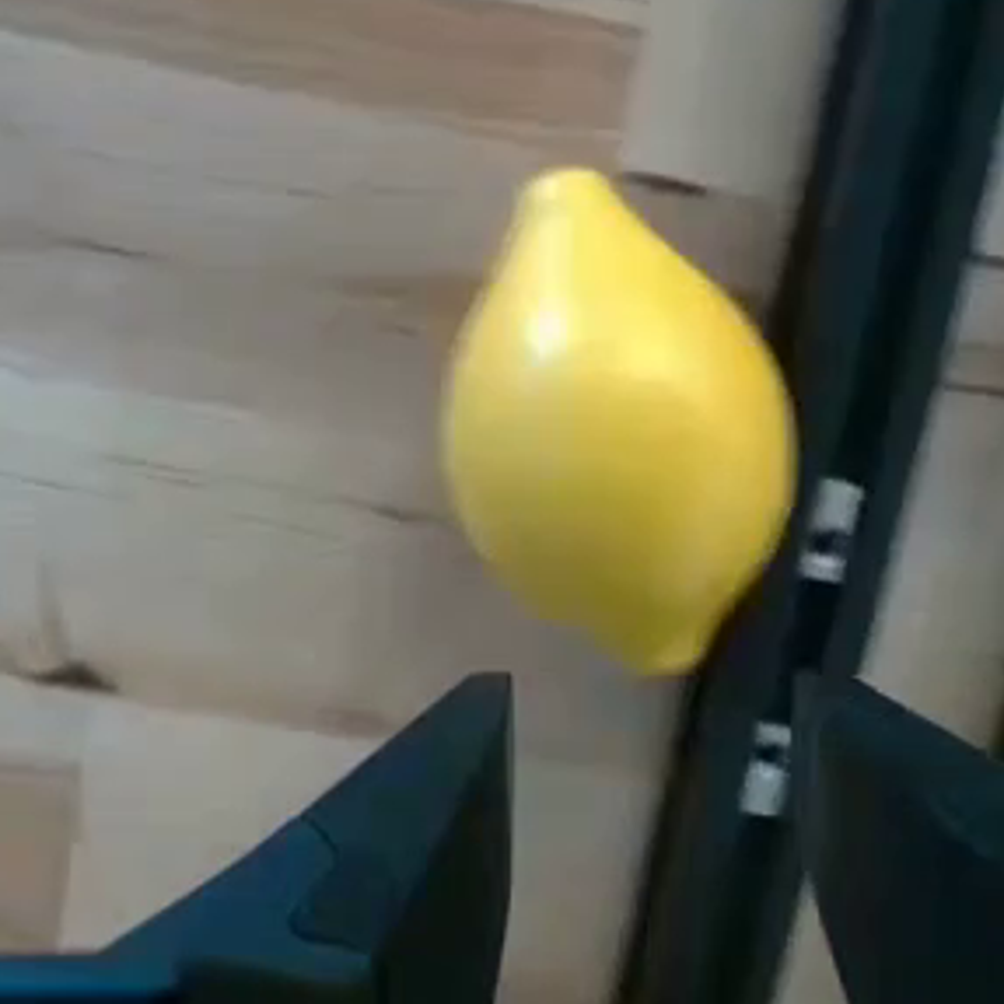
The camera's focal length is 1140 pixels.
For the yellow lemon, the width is 0.048 m.
